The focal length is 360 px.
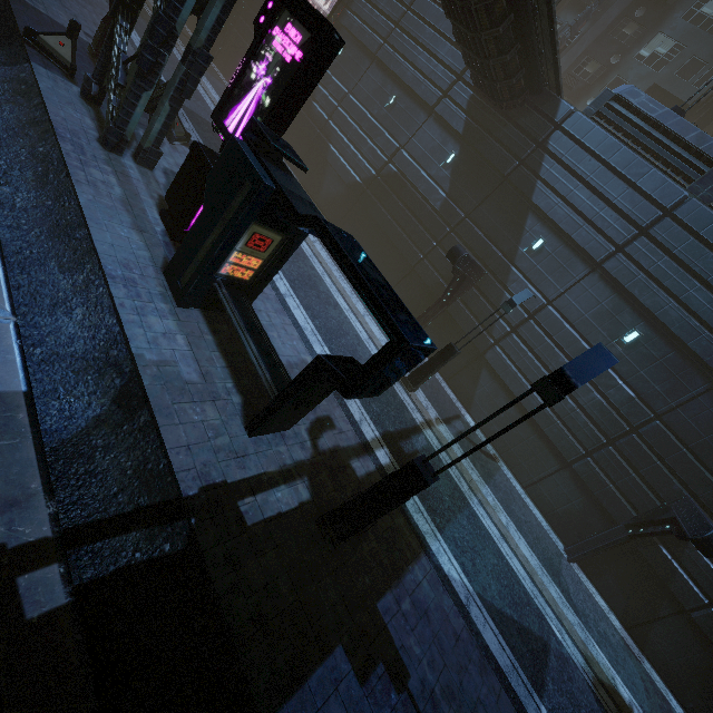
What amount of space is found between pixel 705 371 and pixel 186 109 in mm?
24802

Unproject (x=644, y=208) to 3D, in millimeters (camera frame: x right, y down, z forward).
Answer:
(11354, -5820, 14055)

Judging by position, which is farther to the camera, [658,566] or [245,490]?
[658,566]

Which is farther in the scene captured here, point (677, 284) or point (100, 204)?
point (677, 284)

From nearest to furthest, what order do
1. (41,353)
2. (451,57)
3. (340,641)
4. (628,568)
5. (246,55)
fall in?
(340,641)
(41,353)
(246,55)
(628,568)
(451,57)

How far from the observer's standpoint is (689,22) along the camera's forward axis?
24.4 m

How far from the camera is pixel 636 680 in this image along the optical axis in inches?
471

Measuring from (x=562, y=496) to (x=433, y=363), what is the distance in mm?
8479

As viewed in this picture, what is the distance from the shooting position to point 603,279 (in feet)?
48.8

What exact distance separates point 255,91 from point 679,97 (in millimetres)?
31818

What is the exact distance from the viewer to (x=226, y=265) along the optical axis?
7.90 meters

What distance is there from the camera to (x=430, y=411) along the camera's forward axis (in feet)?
47.2

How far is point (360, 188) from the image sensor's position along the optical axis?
70.4 feet

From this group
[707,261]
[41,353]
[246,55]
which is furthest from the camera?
[707,261]

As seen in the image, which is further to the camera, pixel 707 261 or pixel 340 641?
pixel 707 261

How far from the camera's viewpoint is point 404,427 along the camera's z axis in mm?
11938

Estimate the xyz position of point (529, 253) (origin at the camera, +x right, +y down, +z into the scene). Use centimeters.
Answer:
(799, -475, 1644)

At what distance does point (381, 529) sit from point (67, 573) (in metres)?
5.61

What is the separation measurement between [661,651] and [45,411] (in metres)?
20.9

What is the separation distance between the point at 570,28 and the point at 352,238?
32790 millimetres

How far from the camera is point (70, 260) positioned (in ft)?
24.2

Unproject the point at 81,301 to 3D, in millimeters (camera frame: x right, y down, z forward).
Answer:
(-5350, -1074, 6945)

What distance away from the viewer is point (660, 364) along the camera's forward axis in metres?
13.8
